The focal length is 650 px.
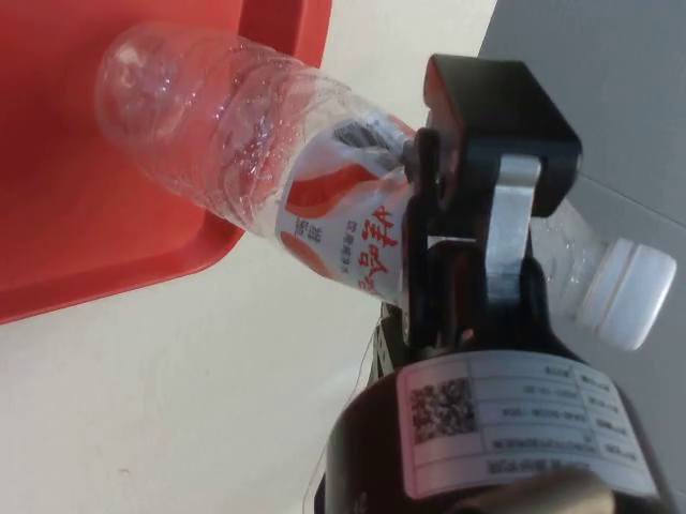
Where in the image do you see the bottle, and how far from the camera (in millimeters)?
[268,149], 247 millimeters

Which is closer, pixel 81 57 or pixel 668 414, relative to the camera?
pixel 81 57

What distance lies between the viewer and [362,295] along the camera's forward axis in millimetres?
594

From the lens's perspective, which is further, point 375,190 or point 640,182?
point 640,182

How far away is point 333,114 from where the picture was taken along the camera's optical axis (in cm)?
23.9

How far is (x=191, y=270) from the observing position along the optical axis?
1.252 feet

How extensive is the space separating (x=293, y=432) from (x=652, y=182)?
0.699m

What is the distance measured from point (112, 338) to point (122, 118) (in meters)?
0.157

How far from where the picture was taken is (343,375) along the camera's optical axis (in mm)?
656

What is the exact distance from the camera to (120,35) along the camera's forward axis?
28.7 cm

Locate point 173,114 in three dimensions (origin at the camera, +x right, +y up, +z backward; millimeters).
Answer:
(-70, 63, -266)

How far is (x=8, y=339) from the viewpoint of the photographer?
0.336 metres

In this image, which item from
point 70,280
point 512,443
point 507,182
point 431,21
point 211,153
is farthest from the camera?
point 431,21

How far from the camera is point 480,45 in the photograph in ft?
1.689

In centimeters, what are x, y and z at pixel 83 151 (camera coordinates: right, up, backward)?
(-12.3, 5.6, -30.9)

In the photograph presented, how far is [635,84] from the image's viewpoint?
981 millimetres

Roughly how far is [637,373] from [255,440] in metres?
0.754

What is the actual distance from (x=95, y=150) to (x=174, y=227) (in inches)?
2.91
